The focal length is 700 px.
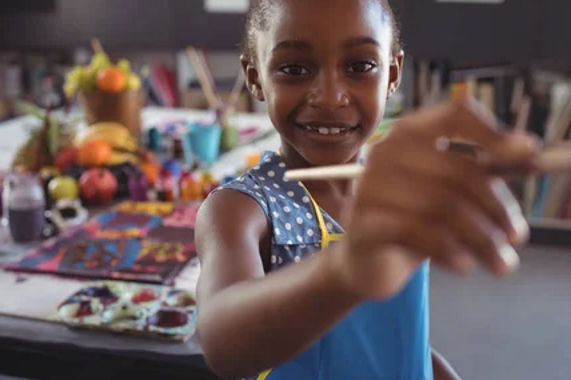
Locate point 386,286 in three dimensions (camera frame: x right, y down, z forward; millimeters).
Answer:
(62, 59, 428)

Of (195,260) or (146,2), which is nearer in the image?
(195,260)

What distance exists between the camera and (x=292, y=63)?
0.77m

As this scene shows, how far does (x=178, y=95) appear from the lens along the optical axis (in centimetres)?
391

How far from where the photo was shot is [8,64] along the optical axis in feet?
14.0

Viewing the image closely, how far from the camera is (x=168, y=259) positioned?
1281mm

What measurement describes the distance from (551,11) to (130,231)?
2.48 metres

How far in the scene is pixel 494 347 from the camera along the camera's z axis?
2.41 meters

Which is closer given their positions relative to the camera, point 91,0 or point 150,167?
point 150,167

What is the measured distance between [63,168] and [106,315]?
2.49 feet

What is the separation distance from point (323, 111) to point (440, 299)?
214cm

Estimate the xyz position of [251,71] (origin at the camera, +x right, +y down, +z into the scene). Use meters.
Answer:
(-0.04, -0.15, 0.90)

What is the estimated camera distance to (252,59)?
2.93ft

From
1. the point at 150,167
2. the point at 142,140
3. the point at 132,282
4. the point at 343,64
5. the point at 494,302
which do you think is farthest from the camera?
the point at 494,302

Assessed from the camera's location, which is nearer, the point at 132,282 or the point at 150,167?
the point at 132,282

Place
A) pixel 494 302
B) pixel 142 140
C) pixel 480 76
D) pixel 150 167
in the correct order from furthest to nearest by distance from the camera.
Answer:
1. pixel 480 76
2. pixel 494 302
3. pixel 142 140
4. pixel 150 167

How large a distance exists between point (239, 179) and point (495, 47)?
2787mm

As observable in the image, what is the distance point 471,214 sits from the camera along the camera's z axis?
371 mm

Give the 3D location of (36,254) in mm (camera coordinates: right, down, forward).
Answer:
(-461, 119, 1314)

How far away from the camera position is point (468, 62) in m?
3.44

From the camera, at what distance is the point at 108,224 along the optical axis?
58.0 inches

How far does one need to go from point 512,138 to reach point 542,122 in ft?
10.3

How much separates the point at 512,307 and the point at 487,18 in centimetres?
139
